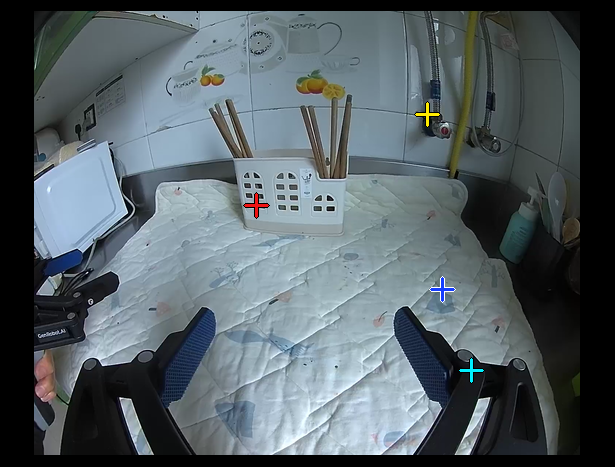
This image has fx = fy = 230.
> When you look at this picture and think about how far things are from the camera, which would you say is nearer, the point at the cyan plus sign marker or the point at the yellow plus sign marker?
The point at the cyan plus sign marker
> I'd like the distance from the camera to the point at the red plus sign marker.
15.9 inches
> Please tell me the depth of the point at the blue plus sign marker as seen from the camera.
10.9 inches
